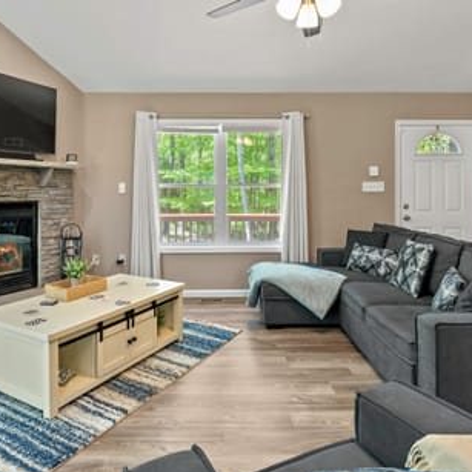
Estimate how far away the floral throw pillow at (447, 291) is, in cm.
259.8
